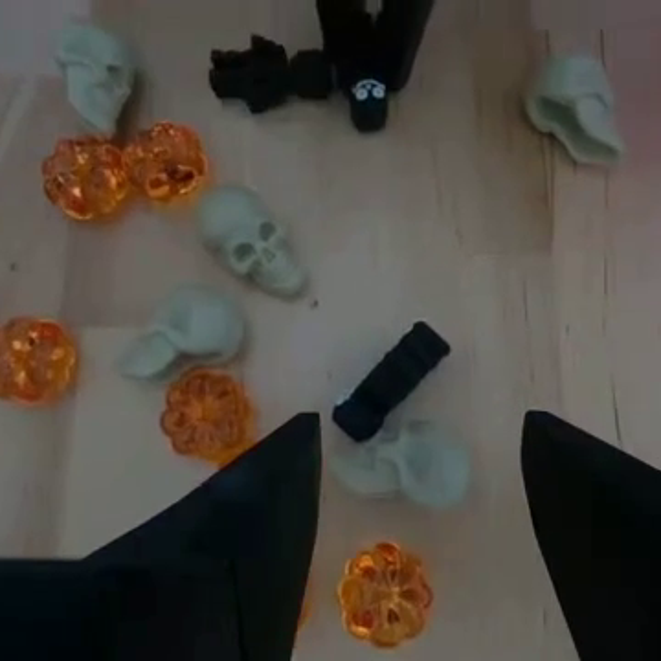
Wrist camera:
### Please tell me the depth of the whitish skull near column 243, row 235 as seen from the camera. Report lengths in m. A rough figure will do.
Roughly 0.15 m

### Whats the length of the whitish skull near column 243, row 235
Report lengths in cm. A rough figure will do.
Roughly 4 cm

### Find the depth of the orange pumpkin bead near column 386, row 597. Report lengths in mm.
Roughly 142 mm

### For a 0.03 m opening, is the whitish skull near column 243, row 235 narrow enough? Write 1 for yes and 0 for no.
1

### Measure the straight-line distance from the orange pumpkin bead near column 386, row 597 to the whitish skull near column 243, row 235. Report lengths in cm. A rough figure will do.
Roughly 10 cm

